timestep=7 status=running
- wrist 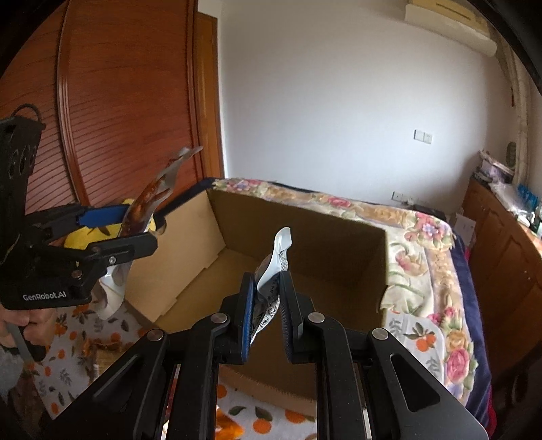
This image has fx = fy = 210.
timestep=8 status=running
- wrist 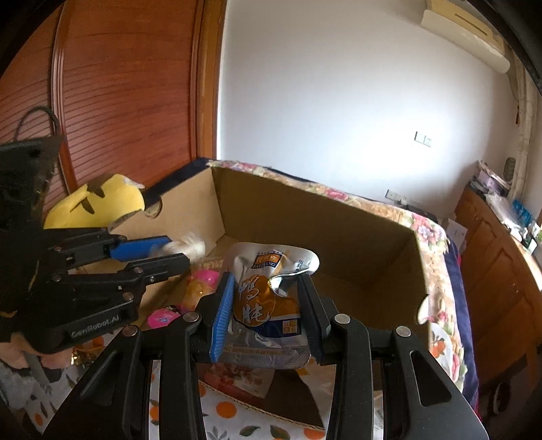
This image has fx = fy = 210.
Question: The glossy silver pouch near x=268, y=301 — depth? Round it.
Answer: 10 centimetres.

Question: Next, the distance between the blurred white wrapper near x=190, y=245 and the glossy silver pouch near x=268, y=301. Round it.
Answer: 10 centimetres.

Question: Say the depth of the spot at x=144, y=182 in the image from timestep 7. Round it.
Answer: 83 centimetres.

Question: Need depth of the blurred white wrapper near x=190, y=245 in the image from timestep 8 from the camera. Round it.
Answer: 18 centimetres.

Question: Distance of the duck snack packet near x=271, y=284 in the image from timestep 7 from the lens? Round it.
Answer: 12 centimetres.

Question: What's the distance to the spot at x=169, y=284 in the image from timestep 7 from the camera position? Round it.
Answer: 30 centimetres.

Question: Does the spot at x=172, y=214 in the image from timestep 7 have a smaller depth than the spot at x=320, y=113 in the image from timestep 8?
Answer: Yes.

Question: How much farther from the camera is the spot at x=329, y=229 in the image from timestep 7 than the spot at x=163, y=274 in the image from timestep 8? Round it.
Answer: 15 centimetres.

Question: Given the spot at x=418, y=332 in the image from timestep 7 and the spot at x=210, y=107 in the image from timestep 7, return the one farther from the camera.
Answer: The spot at x=210, y=107 in the image from timestep 7.

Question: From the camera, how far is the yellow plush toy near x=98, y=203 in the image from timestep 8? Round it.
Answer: 46 centimetres.

